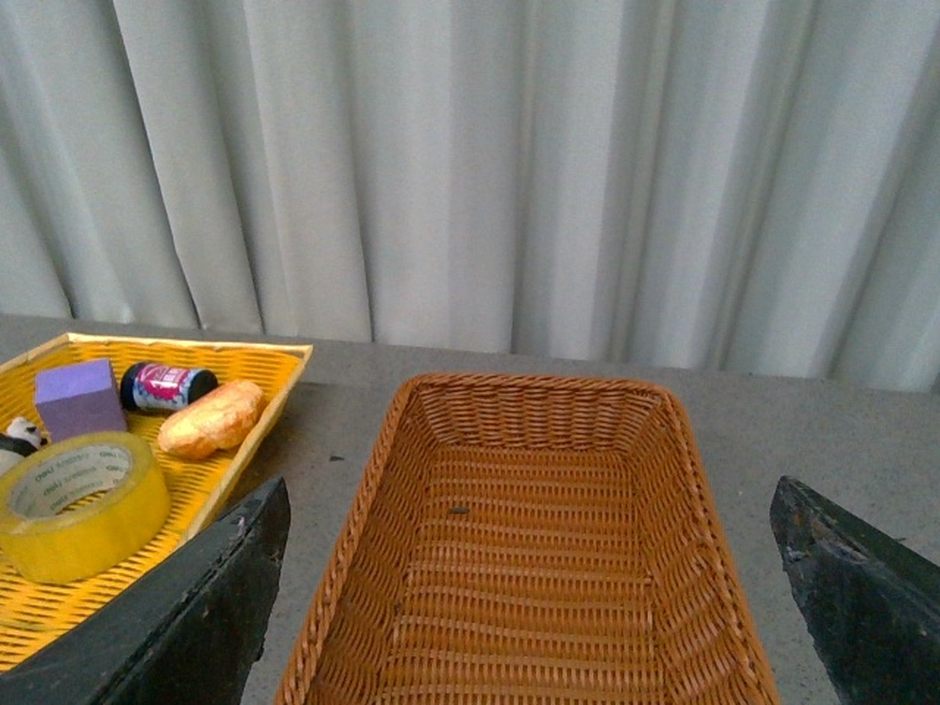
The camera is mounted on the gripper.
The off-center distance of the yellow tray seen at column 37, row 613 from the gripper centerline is 29.9 centimetres left.
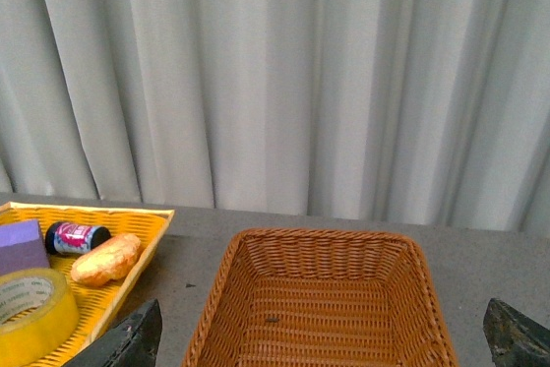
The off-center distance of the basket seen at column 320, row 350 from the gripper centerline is 3.1 centimetres right.
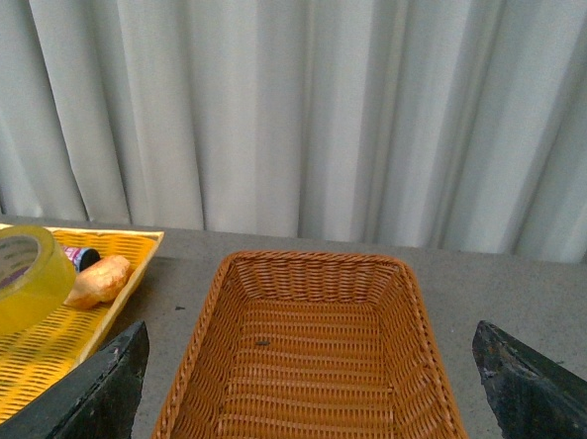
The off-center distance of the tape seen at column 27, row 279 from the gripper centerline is 23.9 centimetres left.
